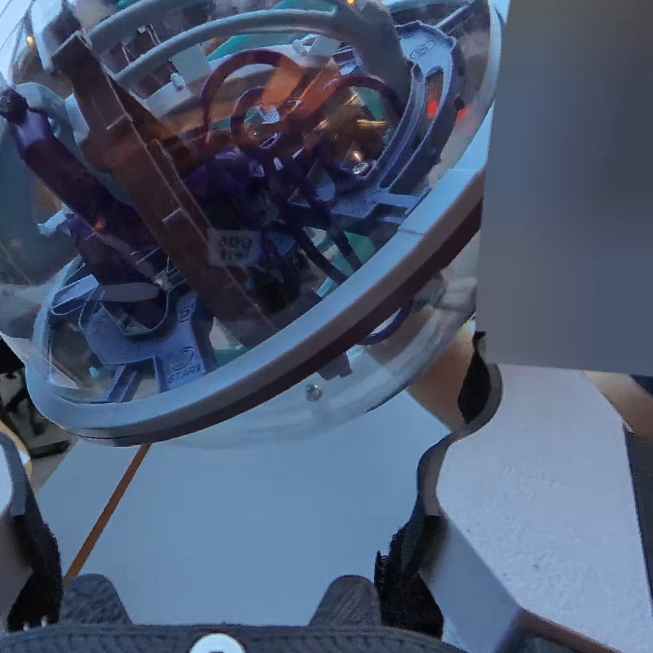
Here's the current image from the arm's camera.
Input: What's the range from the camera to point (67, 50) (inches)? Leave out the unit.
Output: 3.4
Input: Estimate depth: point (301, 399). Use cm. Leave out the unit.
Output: 10.7
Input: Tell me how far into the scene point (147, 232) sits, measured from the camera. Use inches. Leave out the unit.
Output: 3.6
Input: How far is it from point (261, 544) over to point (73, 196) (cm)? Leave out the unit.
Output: 51.8
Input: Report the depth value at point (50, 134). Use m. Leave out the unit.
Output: 0.087
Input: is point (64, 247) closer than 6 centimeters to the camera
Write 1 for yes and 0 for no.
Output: 0
